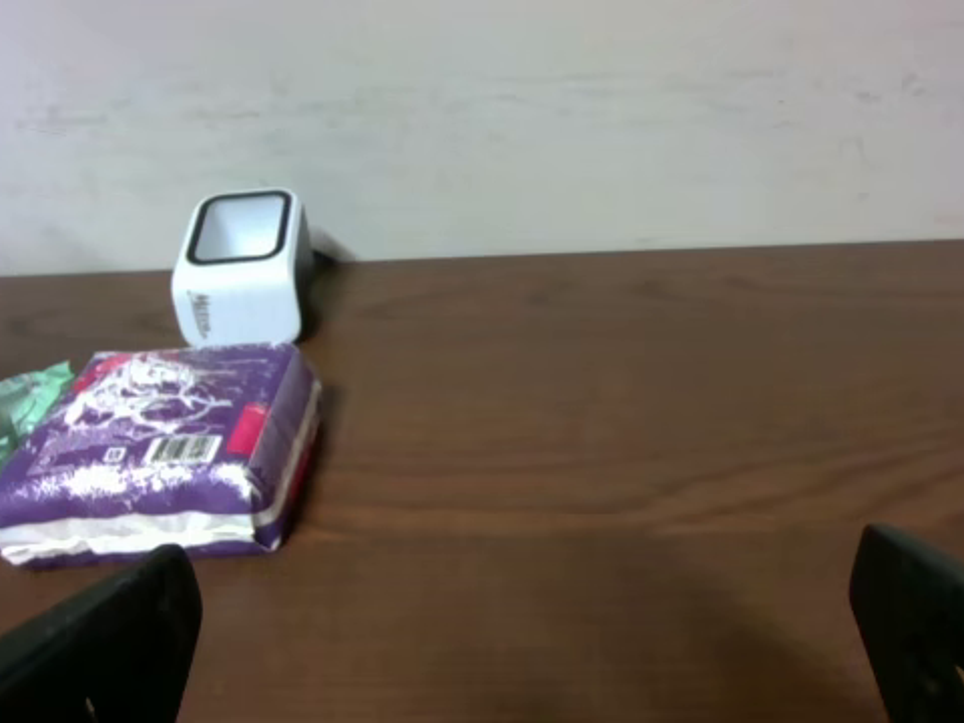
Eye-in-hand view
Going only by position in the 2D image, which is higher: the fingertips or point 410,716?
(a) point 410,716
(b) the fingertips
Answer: b
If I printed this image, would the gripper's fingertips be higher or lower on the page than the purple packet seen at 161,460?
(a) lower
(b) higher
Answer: a
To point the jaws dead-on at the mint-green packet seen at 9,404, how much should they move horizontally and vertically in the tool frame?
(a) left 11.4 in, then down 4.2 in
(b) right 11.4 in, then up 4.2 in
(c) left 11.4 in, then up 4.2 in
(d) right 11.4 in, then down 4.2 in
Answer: a
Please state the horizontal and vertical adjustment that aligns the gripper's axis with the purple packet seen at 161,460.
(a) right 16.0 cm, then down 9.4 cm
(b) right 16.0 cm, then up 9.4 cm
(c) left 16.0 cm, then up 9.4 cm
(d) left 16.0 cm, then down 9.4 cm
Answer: d
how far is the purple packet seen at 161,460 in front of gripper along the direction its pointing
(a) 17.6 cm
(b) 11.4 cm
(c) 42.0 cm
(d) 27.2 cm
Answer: a
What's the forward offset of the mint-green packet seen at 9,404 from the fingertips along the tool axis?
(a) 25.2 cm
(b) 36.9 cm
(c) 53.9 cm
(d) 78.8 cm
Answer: a
